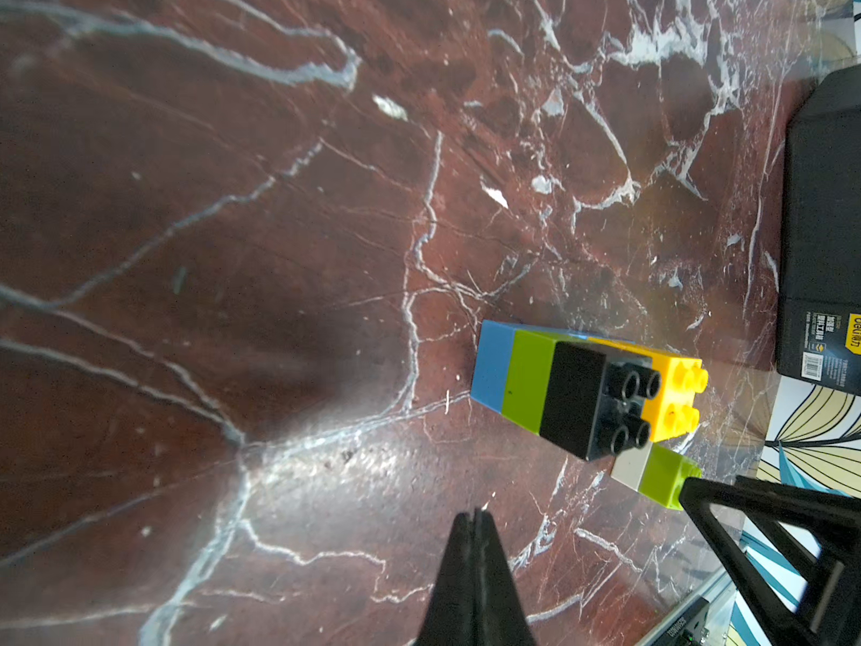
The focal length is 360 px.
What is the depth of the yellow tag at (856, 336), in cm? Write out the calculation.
Physical span ≈ 4.7 cm
Opposite edges: (854, 353), (860, 314)
Span in pixels = √((860 - 854)² + (353 - 314)²) = 39 px
Distance from the camera = focal length · physical span / span in pixels = 360 · 4.7 / 39 = 43.4 cm
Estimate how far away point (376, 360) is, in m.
0.123
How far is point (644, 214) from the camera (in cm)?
21.8
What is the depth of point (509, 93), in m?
0.140
